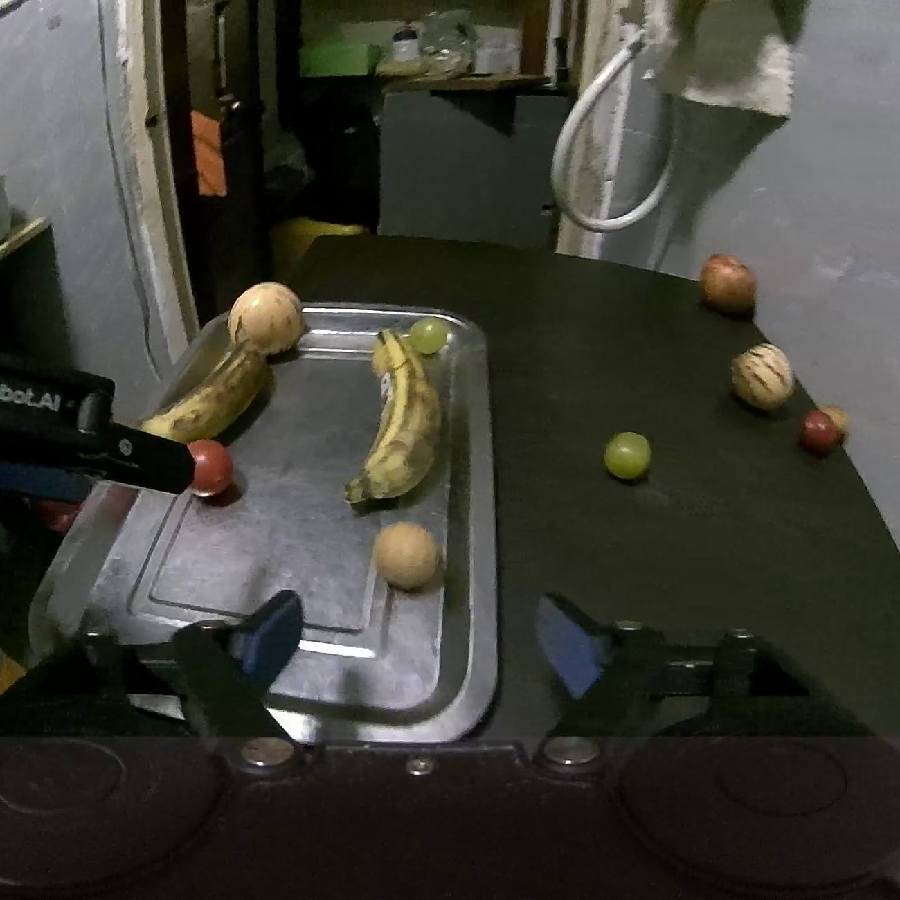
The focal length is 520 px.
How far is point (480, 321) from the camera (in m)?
0.40
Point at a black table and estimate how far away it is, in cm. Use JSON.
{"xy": [655, 589], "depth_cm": 23.1}
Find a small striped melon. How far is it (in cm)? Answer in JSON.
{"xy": [762, 376], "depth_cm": 31.2}
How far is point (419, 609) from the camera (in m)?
0.22
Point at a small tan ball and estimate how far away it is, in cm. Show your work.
Position in the image: (406, 556)
Endpoints: (408, 521), (408, 592)
Size in the image = 592 − 521 = 71 px
Physical size ≈ 3.0 cm
Distance from the camera = focal length × physical size / size in the image = 520 × 3.0 / 71 = 22.0 cm
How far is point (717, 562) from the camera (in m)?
0.24
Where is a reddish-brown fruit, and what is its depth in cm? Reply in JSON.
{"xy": [727, 284], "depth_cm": 42.9}
